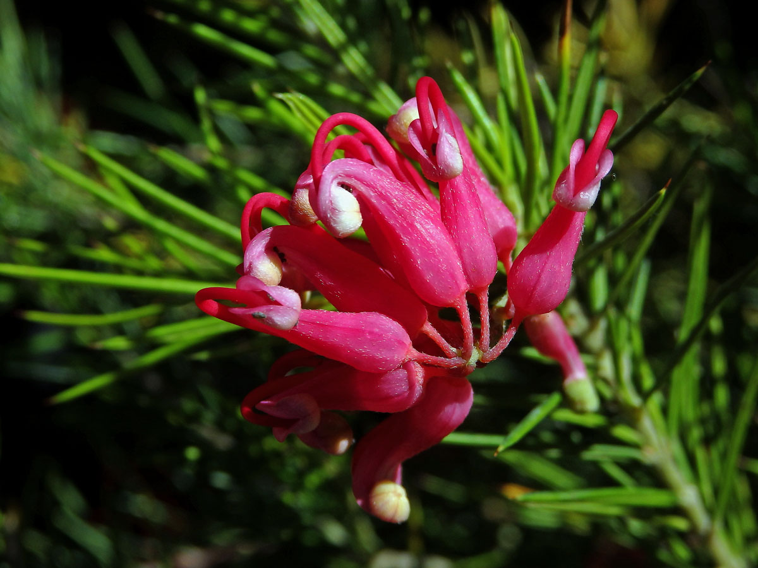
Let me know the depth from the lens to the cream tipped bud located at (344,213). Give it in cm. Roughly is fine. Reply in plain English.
From where the picture was taken, the cream tipped bud located at (344,213) is about 6 centimeters away.
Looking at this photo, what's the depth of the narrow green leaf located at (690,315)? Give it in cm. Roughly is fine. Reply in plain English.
The scene depth at the narrow green leaf located at (690,315) is 8 centimeters.
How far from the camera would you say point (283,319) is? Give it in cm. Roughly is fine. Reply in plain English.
The distance from the camera to point (283,319) is 6 centimeters.
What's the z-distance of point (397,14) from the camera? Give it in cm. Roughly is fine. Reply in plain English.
Along the camera's viewing axis, point (397,14) is 9 centimeters out.
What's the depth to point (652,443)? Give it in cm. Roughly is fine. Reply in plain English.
Measured from the camera, point (652,443) is 9 centimeters away.
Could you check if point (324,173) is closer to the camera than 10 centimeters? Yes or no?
yes
